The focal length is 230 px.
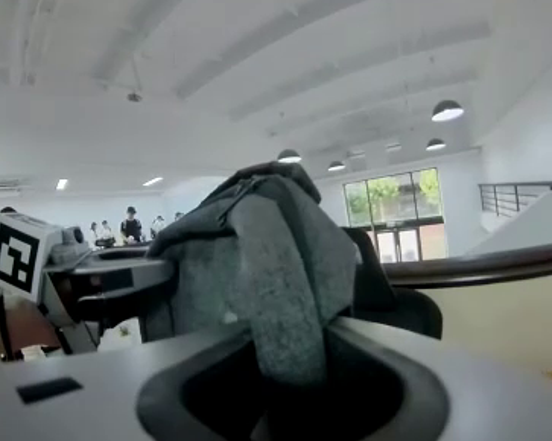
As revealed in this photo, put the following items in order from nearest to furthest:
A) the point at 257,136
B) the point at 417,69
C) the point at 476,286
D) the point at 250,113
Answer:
1. the point at 476,286
2. the point at 417,69
3. the point at 250,113
4. the point at 257,136

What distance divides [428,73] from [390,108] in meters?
1.475

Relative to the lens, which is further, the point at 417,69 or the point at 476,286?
the point at 417,69

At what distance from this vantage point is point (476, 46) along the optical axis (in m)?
2.579

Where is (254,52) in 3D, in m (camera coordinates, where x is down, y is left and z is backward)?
(-2.529, 0.374, -2.965)

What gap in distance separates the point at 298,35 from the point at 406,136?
4.912 meters

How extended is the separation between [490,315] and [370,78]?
4.925m

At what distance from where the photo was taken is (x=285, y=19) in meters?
2.492

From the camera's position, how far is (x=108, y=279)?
0.170m

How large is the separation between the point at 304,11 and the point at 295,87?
188.1 centimetres

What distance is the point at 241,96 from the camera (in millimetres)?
4531

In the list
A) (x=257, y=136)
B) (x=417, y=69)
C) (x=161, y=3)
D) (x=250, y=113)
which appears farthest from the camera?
(x=257, y=136)

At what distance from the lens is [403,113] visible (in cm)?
523.2

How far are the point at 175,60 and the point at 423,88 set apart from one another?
4970 mm

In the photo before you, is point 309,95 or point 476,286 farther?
point 309,95

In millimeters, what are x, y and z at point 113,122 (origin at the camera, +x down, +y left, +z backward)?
(-1974, 3470, -4096)

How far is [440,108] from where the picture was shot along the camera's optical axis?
9.151ft

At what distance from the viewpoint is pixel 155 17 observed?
197.4 cm

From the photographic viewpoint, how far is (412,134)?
5957 millimetres

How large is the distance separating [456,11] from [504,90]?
5.864ft

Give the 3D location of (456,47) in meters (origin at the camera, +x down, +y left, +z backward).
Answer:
(-3.112, -3.243, -2.738)

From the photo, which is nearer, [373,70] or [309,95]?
[373,70]

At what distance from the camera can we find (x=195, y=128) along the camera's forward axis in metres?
5.253
